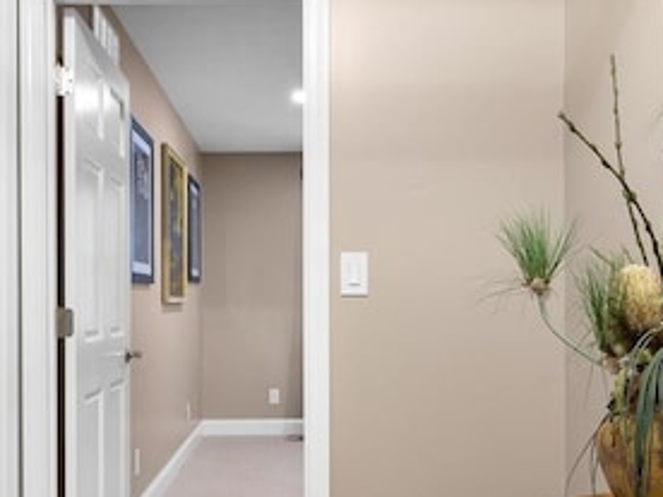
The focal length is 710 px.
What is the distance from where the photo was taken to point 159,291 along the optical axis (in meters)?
4.13

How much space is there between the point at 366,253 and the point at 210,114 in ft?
10.4

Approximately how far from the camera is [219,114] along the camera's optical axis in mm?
4971

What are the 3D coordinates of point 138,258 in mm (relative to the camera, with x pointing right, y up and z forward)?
(-933, -55, 3438)

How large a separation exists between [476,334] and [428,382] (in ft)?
0.65

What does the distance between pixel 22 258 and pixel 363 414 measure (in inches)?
41.9

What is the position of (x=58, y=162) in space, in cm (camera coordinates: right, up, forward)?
(-82, 25, 216)

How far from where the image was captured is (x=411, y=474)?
2.03m

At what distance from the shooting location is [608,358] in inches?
43.8

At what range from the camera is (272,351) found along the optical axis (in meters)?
5.97

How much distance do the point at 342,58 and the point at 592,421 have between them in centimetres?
123

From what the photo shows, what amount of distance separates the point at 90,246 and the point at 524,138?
1.38m

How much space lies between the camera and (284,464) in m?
4.86

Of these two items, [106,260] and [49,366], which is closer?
[49,366]

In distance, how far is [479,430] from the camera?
2.05 meters

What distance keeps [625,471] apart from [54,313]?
1.62 m

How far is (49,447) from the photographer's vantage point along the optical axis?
2.00 meters

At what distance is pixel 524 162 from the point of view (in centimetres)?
211

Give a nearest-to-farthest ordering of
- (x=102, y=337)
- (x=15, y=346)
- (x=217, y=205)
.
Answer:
1. (x=15, y=346)
2. (x=102, y=337)
3. (x=217, y=205)

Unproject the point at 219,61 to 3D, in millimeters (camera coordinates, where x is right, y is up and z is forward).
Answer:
(-610, 1005, 3980)

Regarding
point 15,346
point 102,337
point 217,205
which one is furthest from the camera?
point 217,205
